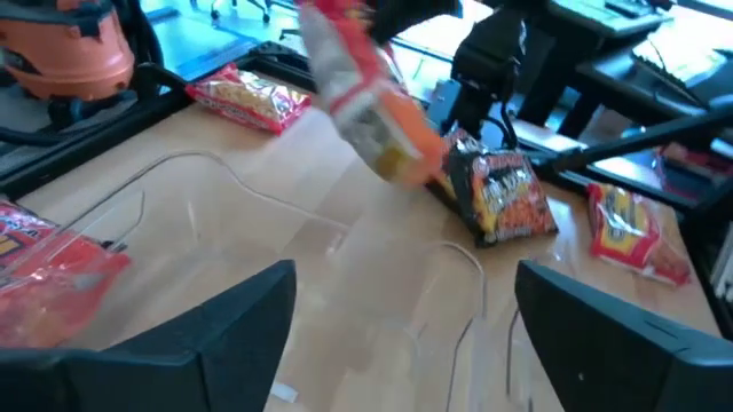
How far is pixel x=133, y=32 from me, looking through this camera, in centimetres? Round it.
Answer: Around 181 cm.
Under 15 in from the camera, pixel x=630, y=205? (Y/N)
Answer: N.
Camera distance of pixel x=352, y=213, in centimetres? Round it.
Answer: Around 42 cm.
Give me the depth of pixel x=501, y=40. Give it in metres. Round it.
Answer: 0.48 m or so.
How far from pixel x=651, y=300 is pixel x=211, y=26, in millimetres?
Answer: They're about 3024 mm apart.
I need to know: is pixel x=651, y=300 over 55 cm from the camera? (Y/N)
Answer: N.
